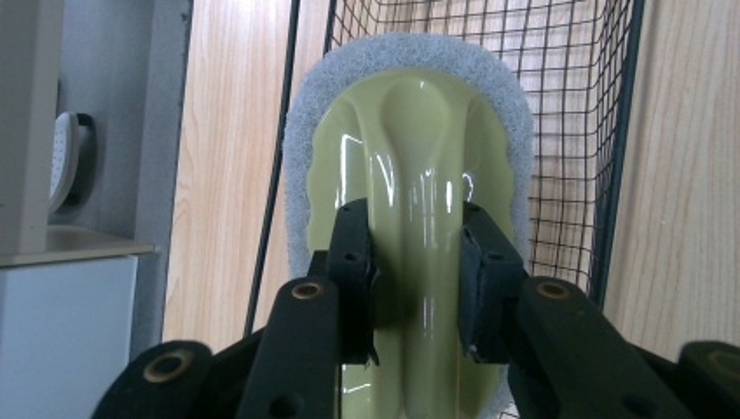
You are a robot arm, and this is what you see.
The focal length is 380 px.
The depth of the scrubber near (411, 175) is 0.087 m.
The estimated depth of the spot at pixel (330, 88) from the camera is 0.115 m.
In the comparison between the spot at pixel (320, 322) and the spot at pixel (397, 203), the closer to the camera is the spot at pixel (320, 322).
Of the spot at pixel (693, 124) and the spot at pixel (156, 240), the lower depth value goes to the spot at pixel (693, 124).
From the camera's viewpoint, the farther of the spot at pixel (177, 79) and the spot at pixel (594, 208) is the spot at pixel (177, 79).
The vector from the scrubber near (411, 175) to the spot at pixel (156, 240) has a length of 1.446 m.
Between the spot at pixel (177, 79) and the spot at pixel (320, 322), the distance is 1.431 m.
